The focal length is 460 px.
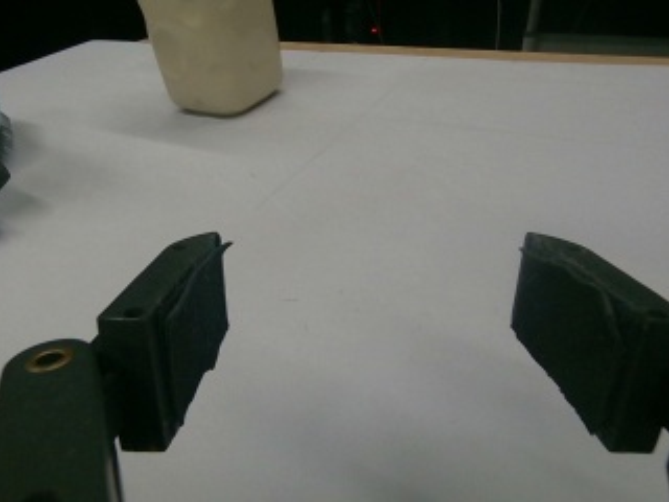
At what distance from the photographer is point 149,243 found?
0.777 feet

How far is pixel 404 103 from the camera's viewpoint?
0.35 m

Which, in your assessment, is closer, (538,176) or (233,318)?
(233,318)

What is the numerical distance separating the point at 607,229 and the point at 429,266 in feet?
0.28

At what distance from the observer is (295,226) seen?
23.5cm

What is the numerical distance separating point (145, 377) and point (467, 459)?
0.339 feet

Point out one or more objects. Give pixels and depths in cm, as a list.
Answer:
- cup (210, 53): 32.8 cm

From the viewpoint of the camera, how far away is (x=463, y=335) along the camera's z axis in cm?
16.9

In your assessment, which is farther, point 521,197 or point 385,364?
point 521,197

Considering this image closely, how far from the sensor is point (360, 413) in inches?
5.85

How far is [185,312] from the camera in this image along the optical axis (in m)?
0.08

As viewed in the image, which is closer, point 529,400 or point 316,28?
point 529,400

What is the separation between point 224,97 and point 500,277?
256 millimetres

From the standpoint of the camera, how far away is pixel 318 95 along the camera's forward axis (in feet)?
1.26

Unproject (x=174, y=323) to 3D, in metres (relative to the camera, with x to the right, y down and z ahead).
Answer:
(-0.025, 0.011, 0.071)

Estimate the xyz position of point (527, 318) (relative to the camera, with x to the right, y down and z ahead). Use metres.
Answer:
(0.040, 0.014, 0.094)

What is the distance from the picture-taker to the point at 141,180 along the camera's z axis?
293mm

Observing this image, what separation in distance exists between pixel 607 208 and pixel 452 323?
110 millimetres
